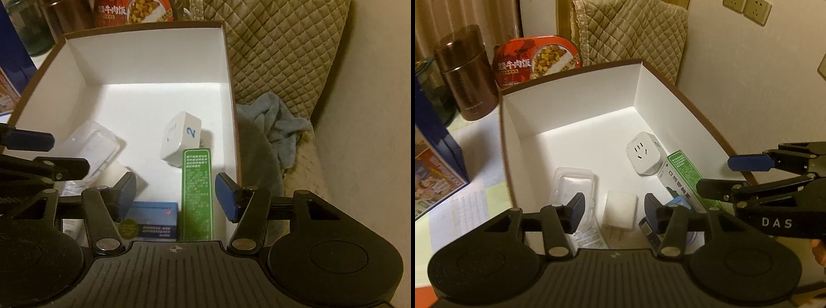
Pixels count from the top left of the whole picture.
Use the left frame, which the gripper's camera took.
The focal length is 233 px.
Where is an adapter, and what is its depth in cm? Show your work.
Pixel: (181, 135)
Edge pixels: (175, 166), (188, 113)
Size in the image = √((188 - 175)² + (166 - 113)²) = 55 px
Real size ≈ 6.7 cm
Depth = focal length · real size / size in the image = 233 · 6.7 / 55 = 28.4 cm
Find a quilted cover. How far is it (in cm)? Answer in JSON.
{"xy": [269, 16], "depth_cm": 46.7}
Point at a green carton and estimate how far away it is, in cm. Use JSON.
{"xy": [196, 187], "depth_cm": 21.8}
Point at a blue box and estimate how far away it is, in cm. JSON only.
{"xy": [155, 221], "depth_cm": 21.5}
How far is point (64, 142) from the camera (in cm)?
32.7
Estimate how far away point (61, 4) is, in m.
0.391
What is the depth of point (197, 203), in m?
0.207
